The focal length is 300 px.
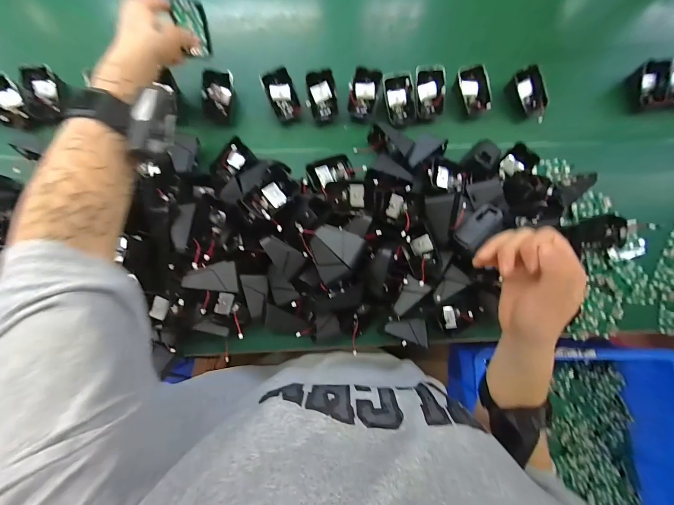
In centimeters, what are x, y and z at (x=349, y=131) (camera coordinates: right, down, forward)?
(2.0, -19.1, 47.7)

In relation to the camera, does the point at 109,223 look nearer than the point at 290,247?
Yes

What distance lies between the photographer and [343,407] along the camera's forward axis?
0.907 ft

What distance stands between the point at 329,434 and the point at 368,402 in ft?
0.18

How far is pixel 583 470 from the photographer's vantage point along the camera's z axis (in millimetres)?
622

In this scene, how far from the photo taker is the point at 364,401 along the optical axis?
0.948ft

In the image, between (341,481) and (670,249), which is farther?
(670,249)

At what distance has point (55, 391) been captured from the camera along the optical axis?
0.18 meters

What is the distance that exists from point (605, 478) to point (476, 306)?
1.809 feet

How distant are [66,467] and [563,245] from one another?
1.211 feet

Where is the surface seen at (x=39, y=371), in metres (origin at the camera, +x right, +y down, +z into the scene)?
(-0.178, 0.072, 0.182)

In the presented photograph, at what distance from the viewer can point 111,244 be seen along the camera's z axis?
0.28 meters

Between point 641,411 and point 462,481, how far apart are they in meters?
0.71

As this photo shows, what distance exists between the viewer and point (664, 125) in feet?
1.71

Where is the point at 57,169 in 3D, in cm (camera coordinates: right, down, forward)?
(-22.8, -6.8, 24.8)

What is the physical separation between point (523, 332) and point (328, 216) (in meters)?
0.26

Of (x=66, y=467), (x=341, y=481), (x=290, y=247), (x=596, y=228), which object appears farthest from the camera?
(x=596, y=228)

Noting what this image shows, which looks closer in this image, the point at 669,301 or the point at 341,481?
the point at 341,481

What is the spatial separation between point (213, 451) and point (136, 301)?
15.2 centimetres

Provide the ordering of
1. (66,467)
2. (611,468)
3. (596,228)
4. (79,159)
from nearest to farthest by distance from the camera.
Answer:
(66,467), (79,159), (596,228), (611,468)

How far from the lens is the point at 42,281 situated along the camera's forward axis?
21.5 centimetres

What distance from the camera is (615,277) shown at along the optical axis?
465mm

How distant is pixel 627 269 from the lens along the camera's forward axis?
1.543ft
